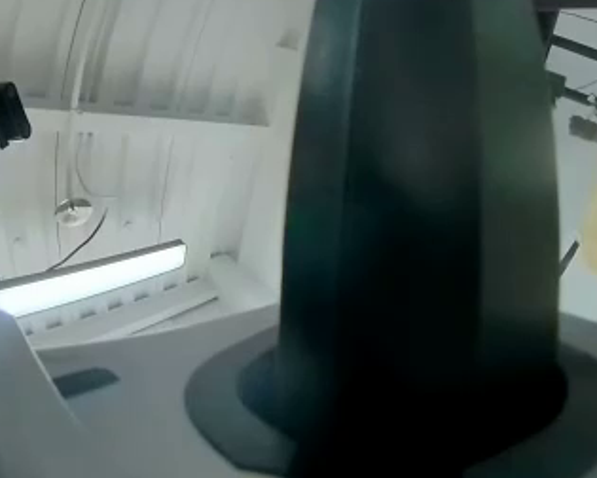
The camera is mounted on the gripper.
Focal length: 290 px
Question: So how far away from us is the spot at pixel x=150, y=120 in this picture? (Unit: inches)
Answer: 58.3 inches.

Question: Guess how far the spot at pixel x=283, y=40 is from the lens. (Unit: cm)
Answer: 185.4 centimetres.

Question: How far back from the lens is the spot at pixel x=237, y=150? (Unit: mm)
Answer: 2225 millimetres.

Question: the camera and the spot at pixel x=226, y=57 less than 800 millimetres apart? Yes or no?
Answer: No.

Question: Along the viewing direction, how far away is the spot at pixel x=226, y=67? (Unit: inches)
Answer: 67.5 inches.

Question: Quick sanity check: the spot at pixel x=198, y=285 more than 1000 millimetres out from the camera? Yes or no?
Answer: Yes.

